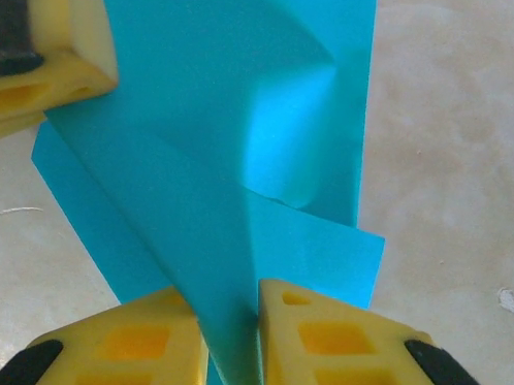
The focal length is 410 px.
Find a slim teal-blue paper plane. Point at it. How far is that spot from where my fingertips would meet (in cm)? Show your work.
Where the fingertips would meet: pixel (236, 299), depth ≈ 9.3 cm
Slim teal-blue paper plane: pixel (197, 154), depth ≈ 11.4 cm
Ahead = object depth - fingertip depth = 11.4 - 9.3 = 2.1 cm
Right of the fingertips ≈ -1.1 cm
Down from the fingertips ≈ -3.3 cm
Total distance = √(ahead² + right² + down²) = √(2.1² + (-1.1)² + (-3.3)²) = 4.1 cm
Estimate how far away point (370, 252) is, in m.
0.123
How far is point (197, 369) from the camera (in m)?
0.064
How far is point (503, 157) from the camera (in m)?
0.134
